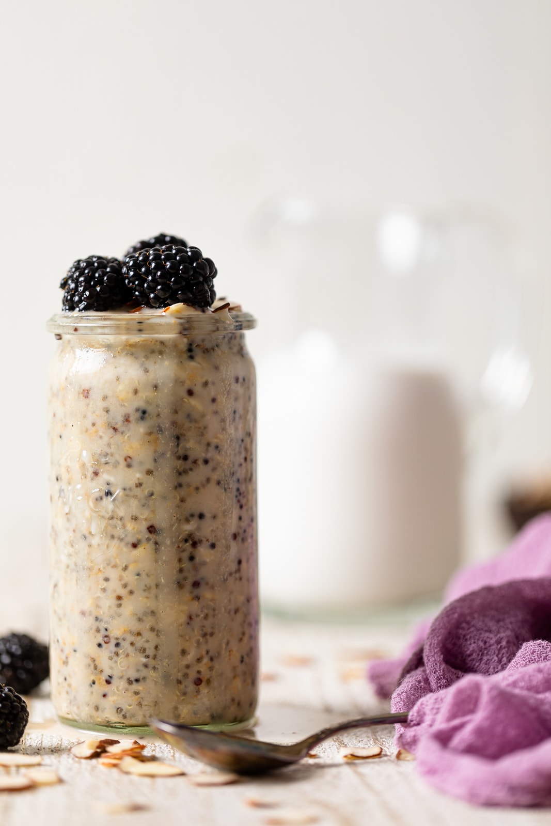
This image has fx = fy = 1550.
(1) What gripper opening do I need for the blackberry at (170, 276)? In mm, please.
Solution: Roughly 20 millimeters.
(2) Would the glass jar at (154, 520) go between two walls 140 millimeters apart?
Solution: Yes.
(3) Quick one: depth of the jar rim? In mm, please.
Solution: Roughly 480 millimeters.
